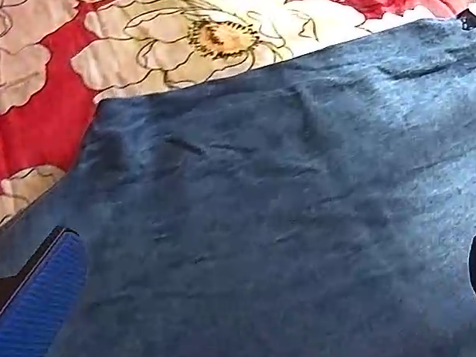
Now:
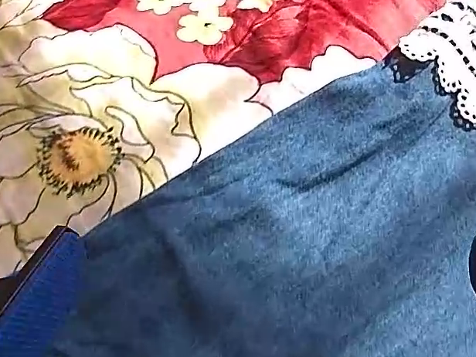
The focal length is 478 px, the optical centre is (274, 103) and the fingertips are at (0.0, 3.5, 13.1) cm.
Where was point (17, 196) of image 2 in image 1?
[169, 53]
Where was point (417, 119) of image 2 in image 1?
[475, 54]
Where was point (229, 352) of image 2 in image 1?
[332, 166]
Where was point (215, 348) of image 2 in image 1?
[322, 161]
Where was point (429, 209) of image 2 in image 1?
out of view
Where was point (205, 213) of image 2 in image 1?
[325, 79]
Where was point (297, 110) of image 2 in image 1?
[394, 31]
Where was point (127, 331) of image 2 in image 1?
[255, 141]
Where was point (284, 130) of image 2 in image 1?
[385, 41]
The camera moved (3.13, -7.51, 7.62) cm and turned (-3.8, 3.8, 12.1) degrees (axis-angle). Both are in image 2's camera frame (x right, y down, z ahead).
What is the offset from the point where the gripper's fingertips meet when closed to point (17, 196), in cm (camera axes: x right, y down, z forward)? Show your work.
Match in image 1: (169, 53)
Lens distortion: too large to triangulate
Estimated depth ≈ 19.4 cm
Right of the camera ≈ -11.8 cm
Down from the camera ≈ 4.3 cm
From the fingertips = (right, down, depth) − fingertips = (-11.8, 4.3, 19.4) − (0.0, 3.5, 13.1) = (-11.8, 0.8, 6.3) cm
If I closed now, would that point be between the fingertips? no
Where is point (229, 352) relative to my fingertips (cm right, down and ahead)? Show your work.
Match in image 1: (332, 166)
Lens distortion: too large to triangulate
Estimated depth ≈ 14.6 cm
Right of the camera ≈ -1.5 cm
Down from the camera ≈ 8.5 cm
From the fingertips = (right, down, depth) − fingertips = (-1.5, 8.5, 14.6) − (0.0, 3.5, 13.1) = (-1.5, 5.0, 1.5) cm
If I closed now, would that point be between the fingertips? no
